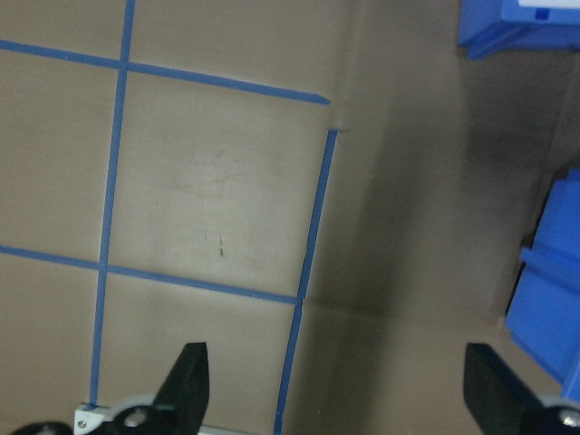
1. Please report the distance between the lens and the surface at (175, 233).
The surface at (175, 233) sits about 0.488 meters away.
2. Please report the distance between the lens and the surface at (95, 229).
The surface at (95, 229) sits about 0.492 meters away.
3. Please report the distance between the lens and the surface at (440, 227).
The surface at (440, 227) sits about 0.471 meters away.
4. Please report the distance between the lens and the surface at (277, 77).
The surface at (277, 77) sits about 0.451 meters away.
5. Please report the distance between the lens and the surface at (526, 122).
The surface at (526, 122) sits about 0.446 meters away.
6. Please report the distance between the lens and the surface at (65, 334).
The surface at (65, 334) sits about 0.520 meters away.
